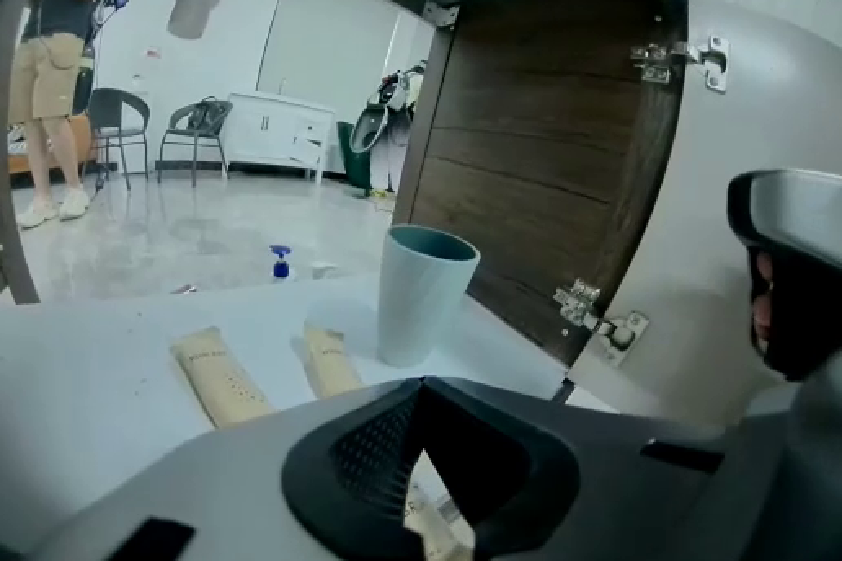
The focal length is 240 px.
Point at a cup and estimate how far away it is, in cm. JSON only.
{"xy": [426, 294], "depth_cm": 18.2}
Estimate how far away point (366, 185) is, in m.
2.782
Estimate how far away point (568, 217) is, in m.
0.261
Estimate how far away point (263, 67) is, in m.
1.998
